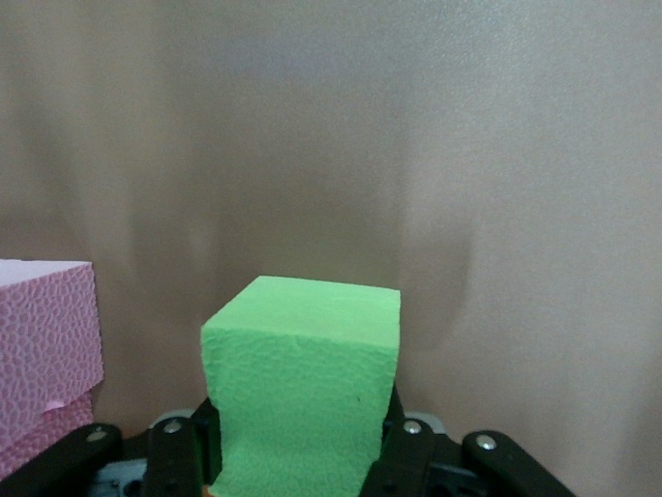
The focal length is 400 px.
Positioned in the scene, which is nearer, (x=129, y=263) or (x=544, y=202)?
(x=544, y=202)

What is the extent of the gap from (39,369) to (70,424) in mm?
41

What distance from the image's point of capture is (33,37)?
16.8cm

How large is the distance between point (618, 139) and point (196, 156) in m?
0.166

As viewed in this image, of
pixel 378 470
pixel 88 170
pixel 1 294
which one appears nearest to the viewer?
pixel 378 470

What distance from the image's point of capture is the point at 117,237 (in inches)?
7.12

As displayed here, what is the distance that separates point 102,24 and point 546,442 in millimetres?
259

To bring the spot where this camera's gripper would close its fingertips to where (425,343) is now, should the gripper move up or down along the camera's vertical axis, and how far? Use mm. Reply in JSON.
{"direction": "up", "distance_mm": 23}

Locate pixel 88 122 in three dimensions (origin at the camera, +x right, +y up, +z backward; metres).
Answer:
(-0.106, 0.056, -0.172)

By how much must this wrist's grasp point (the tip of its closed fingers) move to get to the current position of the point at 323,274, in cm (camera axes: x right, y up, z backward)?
(0.6, 5.3, -0.8)

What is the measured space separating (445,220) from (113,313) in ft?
0.517

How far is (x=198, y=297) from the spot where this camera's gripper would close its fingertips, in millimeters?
69

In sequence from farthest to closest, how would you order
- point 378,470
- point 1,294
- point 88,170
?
point 88,170
point 1,294
point 378,470

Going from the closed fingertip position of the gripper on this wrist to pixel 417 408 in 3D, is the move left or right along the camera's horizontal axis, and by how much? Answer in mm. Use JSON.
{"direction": "right", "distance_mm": 48}

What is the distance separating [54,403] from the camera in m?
0.167

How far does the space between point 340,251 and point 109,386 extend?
0.135 metres

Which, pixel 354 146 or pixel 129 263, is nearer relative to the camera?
pixel 354 146

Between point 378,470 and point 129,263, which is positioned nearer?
point 378,470

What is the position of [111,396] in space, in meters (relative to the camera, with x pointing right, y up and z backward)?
(-0.111, -0.071, -0.198)

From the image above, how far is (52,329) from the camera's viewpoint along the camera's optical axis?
16.4cm

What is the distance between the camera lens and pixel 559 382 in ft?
0.553

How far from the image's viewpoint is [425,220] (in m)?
0.163

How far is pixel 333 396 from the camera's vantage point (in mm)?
116

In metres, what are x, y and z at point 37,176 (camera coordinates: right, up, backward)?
(-0.134, 0.035, -0.180)

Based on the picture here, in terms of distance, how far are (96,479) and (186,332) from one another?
0.298 feet

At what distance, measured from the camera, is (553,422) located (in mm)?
172

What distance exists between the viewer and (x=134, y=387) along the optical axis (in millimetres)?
195
